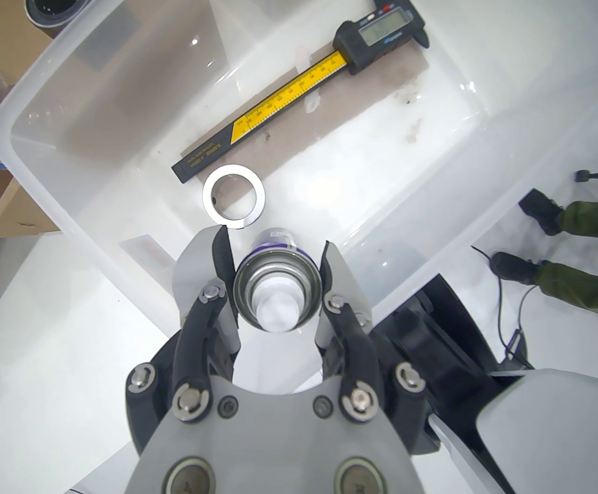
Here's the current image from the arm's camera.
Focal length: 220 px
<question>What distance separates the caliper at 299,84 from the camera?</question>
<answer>6.7 inches.</answer>
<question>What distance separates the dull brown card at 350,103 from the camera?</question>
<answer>7.1 inches.</answer>
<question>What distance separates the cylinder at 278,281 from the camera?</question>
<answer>4.0 inches.</answer>
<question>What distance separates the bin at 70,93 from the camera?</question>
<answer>4.1 inches.</answer>
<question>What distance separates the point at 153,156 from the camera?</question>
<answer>7.2 inches.</answer>
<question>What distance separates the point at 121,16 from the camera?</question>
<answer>3.6 inches.</answer>
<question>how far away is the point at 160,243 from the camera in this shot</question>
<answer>7.8 inches.</answer>
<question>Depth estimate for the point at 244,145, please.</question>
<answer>7.2 inches.</answer>
